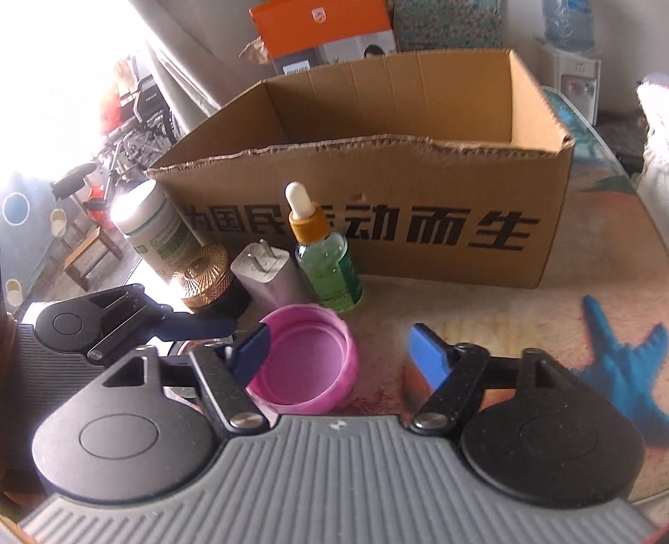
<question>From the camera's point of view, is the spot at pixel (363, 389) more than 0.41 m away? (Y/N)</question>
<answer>N.</answer>
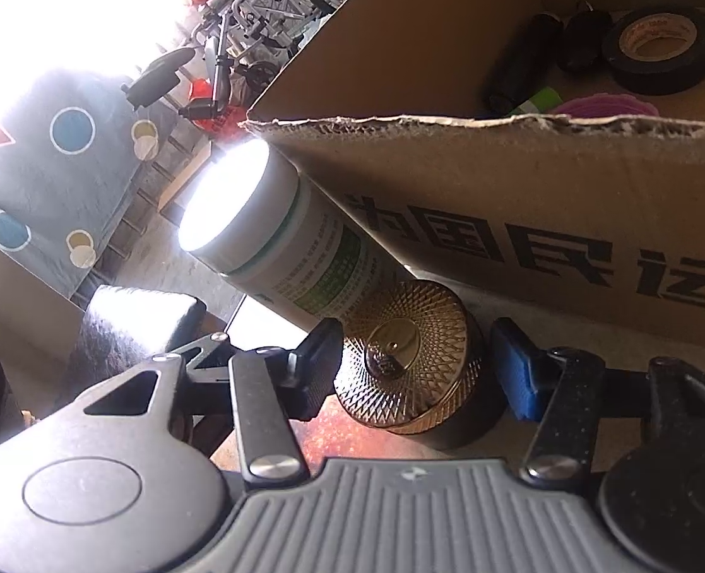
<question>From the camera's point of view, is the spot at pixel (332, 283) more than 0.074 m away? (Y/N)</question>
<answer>Y.</answer>
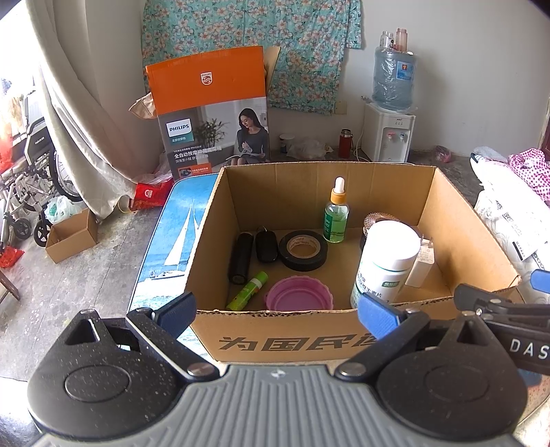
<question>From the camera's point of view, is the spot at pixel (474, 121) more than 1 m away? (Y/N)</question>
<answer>Y.</answer>
